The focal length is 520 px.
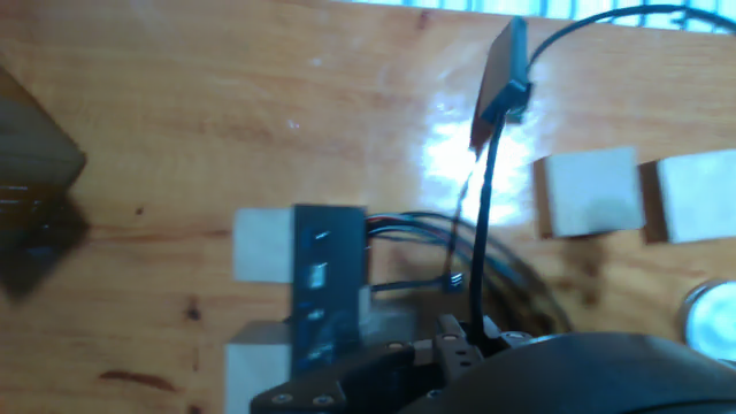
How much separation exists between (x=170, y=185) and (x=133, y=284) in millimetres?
81

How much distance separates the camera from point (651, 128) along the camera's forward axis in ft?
1.151

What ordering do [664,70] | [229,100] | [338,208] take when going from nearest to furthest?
[338,208]
[664,70]
[229,100]

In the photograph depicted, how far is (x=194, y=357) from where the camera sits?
0.391 m

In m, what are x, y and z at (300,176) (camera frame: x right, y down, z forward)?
(-0.055, -0.024, 0.383)

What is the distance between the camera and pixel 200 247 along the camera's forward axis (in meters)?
0.392

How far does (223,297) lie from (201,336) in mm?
34

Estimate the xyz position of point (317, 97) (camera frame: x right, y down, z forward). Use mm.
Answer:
(-42, -82, 382)

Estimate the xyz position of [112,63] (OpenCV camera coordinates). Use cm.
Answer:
(-20.3, -11.2, 40.4)

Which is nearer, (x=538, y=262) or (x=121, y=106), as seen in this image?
(x=538, y=262)

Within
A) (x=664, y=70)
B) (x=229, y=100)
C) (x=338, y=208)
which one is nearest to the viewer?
(x=338, y=208)

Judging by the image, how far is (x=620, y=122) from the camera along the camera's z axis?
1.160 feet

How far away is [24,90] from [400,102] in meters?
0.297

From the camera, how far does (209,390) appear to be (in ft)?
1.275

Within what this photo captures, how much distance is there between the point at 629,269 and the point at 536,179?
0.284 ft

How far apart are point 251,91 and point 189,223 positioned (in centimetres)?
11.0

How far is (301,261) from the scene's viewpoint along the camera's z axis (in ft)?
0.973

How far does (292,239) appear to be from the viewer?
29.7cm

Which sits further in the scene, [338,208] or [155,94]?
[155,94]

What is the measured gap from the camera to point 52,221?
0.407 m

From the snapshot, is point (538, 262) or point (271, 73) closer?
point (538, 262)

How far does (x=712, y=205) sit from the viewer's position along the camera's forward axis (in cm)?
30.0

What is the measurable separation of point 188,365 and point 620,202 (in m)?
0.320
